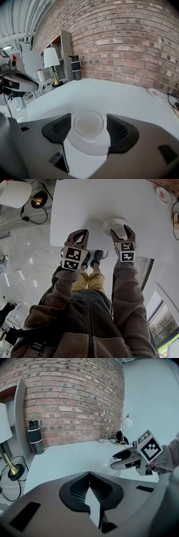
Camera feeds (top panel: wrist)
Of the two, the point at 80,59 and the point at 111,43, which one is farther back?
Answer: the point at 80,59
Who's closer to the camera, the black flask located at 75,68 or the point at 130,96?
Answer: the point at 130,96
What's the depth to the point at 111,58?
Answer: 0.386 meters
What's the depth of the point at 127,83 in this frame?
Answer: 0.403 meters
